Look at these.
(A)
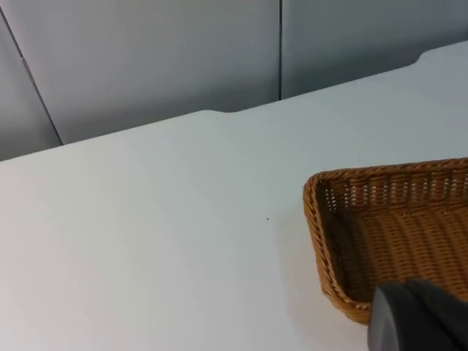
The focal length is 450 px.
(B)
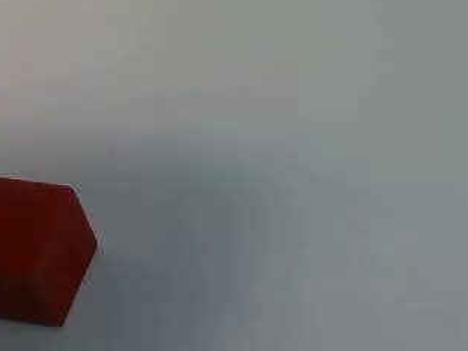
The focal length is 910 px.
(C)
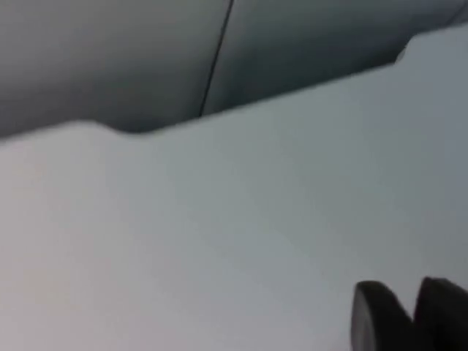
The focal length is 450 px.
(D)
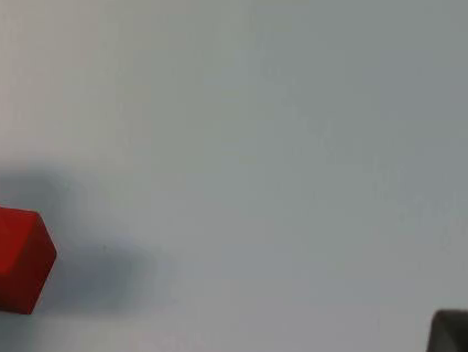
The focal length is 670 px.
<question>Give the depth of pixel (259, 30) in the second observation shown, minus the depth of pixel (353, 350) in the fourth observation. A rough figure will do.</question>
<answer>158 millimetres</answer>
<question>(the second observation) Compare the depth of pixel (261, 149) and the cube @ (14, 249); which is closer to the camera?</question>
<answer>the cube @ (14, 249)</answer>
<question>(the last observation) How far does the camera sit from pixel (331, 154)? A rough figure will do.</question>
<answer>493 millimetres</answer>
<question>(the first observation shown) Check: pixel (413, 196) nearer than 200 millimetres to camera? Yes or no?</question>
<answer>no</answer>
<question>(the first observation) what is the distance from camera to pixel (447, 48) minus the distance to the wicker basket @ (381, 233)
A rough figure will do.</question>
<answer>283 millimetres</answer>
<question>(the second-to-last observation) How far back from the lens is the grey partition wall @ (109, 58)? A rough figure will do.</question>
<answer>430 millimetres</answer>
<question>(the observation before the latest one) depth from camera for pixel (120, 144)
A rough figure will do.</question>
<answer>415 millimetres</answer>
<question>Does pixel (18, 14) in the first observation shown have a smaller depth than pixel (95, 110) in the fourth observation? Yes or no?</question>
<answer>no</answer>
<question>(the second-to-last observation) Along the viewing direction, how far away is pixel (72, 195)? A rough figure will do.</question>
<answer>386 millimetres</answer>
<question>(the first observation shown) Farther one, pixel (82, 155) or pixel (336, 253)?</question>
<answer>pixel (82, 155)</answer>
